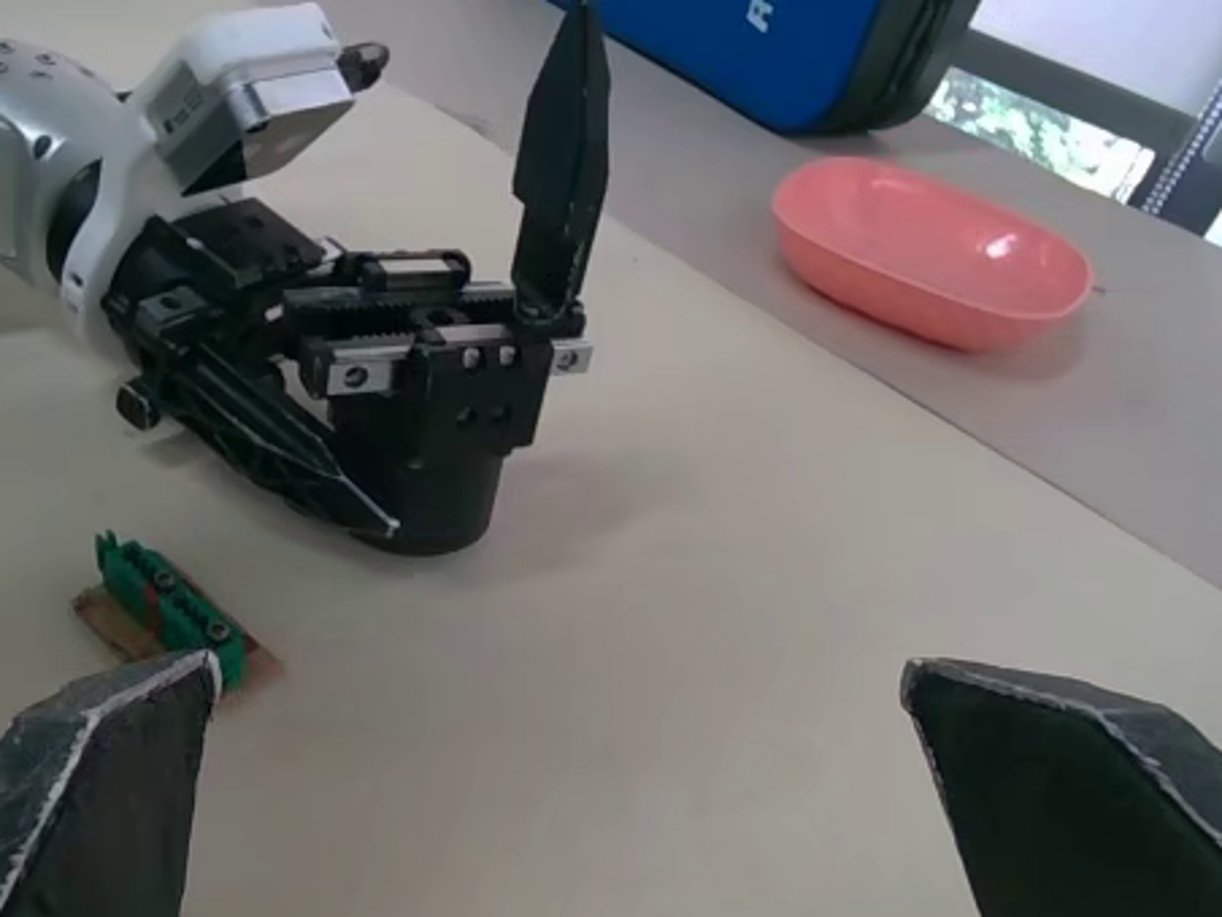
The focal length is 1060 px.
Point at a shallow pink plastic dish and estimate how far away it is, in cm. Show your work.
Pixel: (942, 263)
Endpoints: (775, 200), (1071, 312)
Apparent span = sqrt((1071 - 775)^2 + (312 - 200)^2) = 316 px
Real span ≈ 14.1 cm
Depth = focal length * real span / apparent span = 1060 * 14.1 / 316 = 47.3 cm
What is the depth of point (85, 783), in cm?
7.2
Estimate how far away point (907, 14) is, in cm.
60.5
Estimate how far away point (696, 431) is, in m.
0.373
